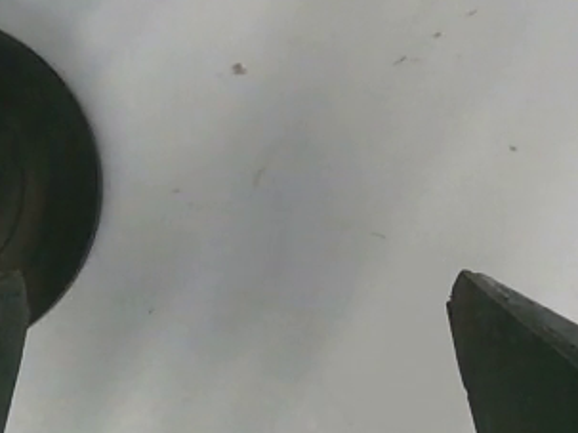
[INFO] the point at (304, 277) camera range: 0.255 meters.
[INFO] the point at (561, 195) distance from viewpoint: 0.269 meters.
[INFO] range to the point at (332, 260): 0.257 meters.
